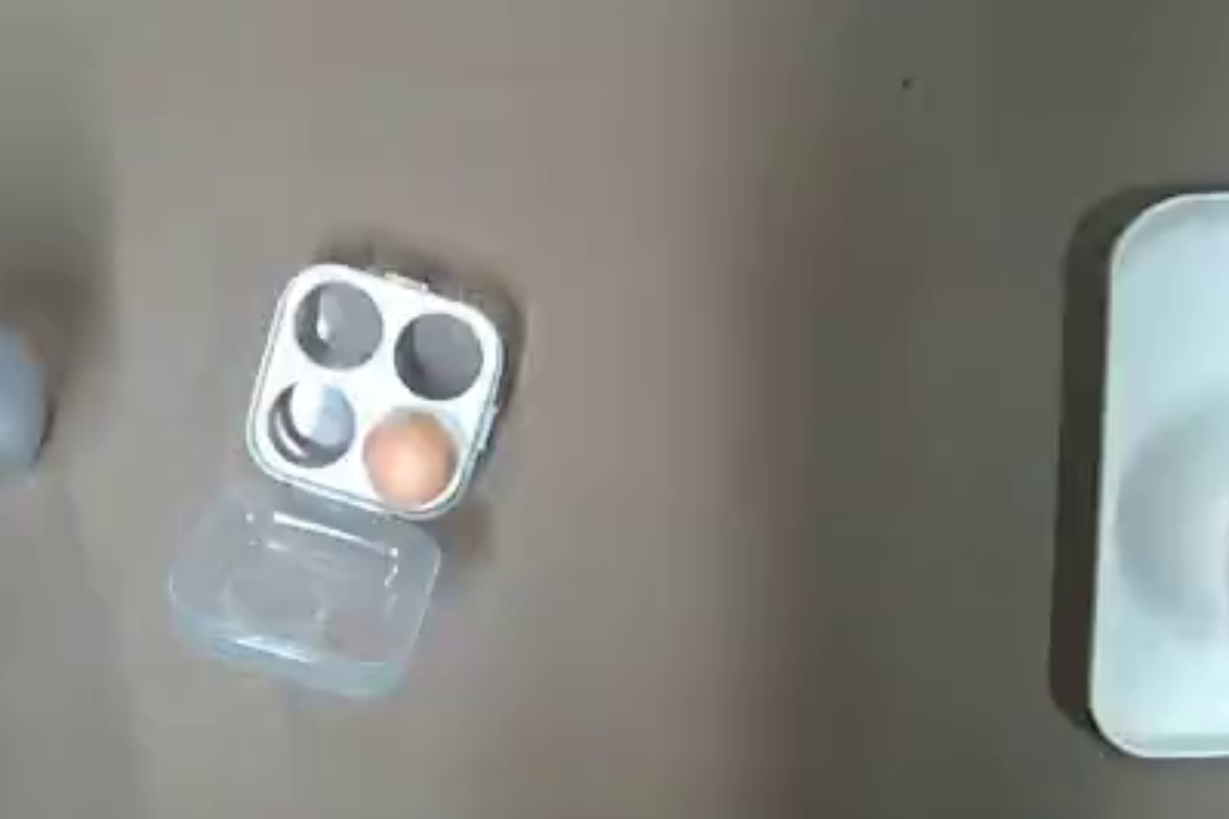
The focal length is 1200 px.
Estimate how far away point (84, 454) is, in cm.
58.7
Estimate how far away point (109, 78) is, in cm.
55.3
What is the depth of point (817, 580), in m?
0.578
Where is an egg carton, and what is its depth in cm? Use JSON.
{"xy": [368, 346], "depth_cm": 55.1}
